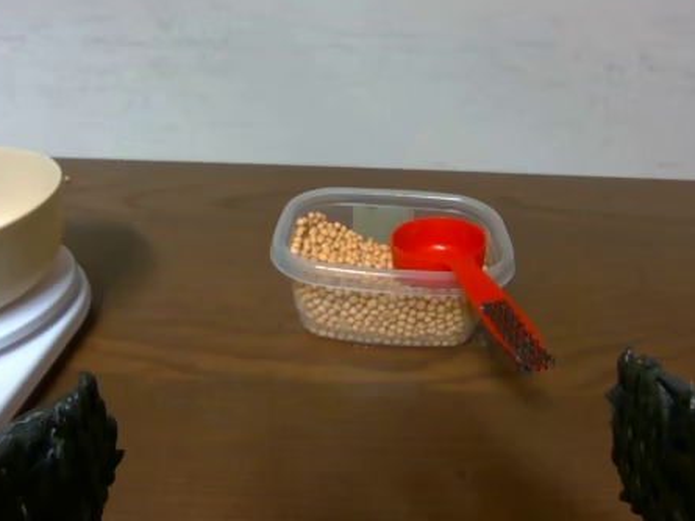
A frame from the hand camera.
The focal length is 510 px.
What is the fingertip distance to the scoop seen at (438, 242)?
=> 10.9in
